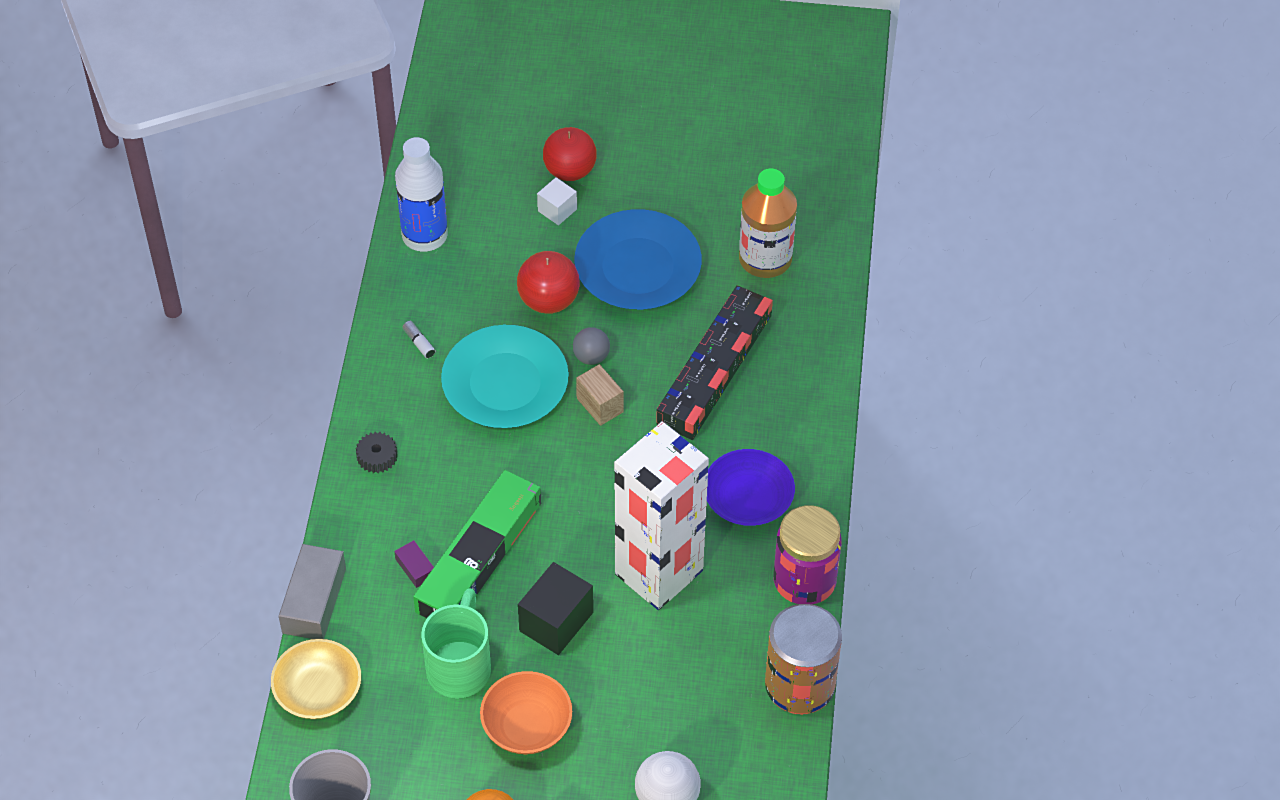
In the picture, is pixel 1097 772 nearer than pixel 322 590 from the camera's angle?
No

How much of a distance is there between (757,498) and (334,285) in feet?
4.767

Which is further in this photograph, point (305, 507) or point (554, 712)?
point (305, 507)

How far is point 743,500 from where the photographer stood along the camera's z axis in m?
2.855

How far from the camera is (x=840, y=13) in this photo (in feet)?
10.775

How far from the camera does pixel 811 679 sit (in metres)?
2.641

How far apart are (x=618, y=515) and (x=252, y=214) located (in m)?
1.694

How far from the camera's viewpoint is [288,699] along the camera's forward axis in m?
2.703

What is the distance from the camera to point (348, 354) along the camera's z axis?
2971mm

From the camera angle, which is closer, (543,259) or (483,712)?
(483,712)

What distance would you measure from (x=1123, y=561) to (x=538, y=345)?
4.114 ft

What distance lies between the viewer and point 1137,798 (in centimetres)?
362.4

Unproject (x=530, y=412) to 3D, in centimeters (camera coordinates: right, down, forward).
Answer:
(-12.3, 1.4, 291.1)

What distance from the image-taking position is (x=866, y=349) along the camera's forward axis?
4.071 m

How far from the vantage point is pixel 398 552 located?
2.797m

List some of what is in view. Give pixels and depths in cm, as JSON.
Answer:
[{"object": "box", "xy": [660, 515], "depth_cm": 262.1}]

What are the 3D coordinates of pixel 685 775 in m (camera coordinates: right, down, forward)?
(0.046, 0.377, 2.596)

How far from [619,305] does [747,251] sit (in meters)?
0.164
